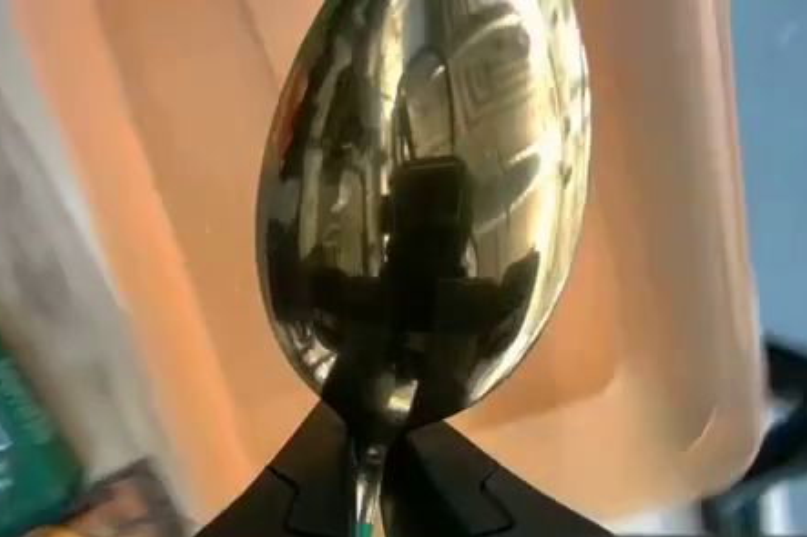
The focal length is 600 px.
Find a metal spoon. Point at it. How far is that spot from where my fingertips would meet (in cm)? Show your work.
Where the fingertips would meet: at (377, 425), depth: about 10.9 cm
Metal spoon: at (425, 170), depth: about 7.7 cm
Forward = object depth - fingertip depth = 7.7 - 10.9 = -3.2 cm
Right of the fingertips: about 0.3 cm
Down from the fingertips: about -3.8 cm
Distance = sqrt(forward^2 + right^2 + down^2) = sqrt((-3.2)^2 + 0.3^2 + (-3.8)^2) = 5.0 cm
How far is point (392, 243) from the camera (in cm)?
7.9
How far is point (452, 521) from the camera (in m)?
0.064
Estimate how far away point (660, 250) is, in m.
0.247
